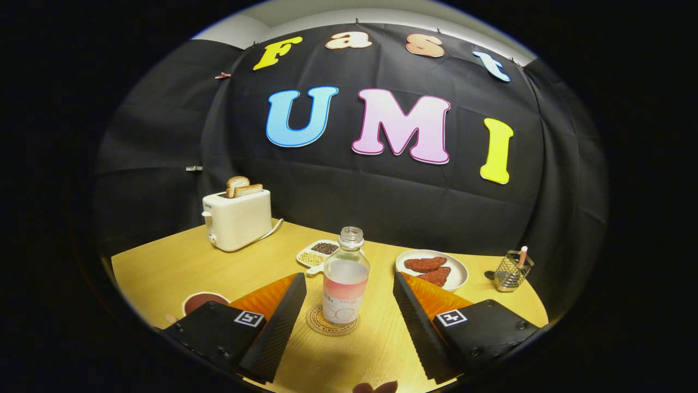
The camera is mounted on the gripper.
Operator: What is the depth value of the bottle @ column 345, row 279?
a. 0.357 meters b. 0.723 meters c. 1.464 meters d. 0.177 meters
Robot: d.
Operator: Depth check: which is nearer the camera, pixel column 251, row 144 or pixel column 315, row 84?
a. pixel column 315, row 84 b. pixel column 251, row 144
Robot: a.
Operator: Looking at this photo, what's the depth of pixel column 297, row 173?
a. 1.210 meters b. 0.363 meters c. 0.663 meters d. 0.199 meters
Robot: c.
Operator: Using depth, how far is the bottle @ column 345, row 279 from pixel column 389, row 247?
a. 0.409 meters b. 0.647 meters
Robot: a.
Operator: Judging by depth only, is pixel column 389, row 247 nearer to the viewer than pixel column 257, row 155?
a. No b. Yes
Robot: b.
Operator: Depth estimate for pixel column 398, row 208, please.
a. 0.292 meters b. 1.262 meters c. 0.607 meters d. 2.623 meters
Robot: c.
